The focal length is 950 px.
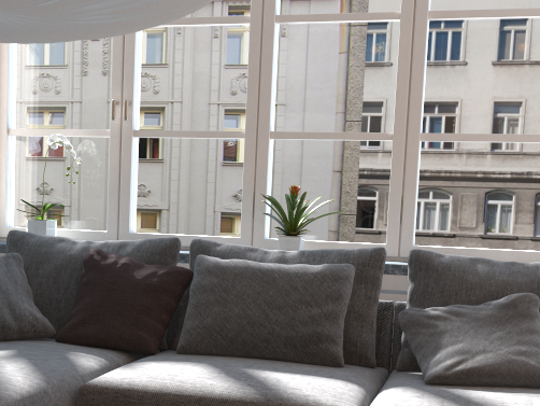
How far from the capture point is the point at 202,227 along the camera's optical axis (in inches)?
2462

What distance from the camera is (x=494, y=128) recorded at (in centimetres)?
5767

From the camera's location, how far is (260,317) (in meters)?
3.67

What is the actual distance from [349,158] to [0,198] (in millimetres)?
55386

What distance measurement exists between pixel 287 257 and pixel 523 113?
55237 millimetres

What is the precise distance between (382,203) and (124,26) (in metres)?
57.9

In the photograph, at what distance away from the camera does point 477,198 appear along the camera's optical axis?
190 ft

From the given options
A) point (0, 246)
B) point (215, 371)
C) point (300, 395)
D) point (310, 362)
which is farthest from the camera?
point (0, 246)

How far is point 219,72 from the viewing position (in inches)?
2465

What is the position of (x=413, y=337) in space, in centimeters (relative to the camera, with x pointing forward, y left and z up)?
(355, -53, -50)

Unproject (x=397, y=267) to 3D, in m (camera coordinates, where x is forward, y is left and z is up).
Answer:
(4.10, -0.54, -0.28)

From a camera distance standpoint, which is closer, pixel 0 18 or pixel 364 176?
pixel 0 18

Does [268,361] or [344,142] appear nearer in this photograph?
[268,361]

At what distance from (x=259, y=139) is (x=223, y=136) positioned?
185mm

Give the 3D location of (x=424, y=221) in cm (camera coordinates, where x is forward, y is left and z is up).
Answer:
(5892, -927, -118)

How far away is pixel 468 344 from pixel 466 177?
5587cm

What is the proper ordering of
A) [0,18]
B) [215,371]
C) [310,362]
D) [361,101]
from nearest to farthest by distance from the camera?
[0,18]
[215,371]
[310,362]
[361,101]

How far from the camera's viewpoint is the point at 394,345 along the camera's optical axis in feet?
12.6

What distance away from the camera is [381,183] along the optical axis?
6011 centimetres

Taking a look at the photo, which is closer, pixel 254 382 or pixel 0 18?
pixel 0 18

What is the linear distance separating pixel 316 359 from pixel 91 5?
5.88 feet

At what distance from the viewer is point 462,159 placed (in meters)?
58.3

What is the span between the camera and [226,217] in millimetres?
62148
